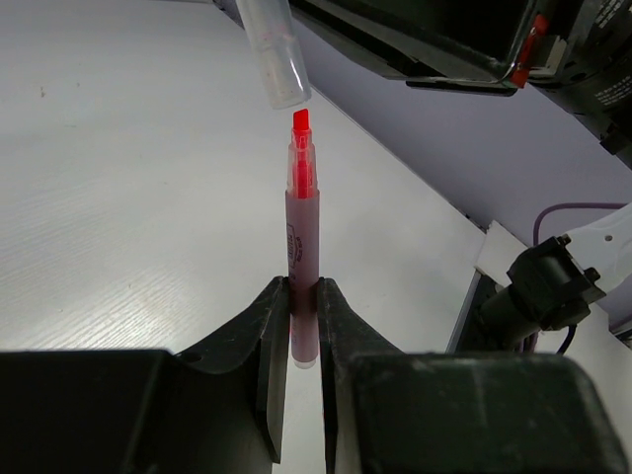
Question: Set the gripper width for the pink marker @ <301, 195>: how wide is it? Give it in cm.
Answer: 1.0 centimetres

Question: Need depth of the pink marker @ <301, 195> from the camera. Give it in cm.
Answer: 11.8 centimetres

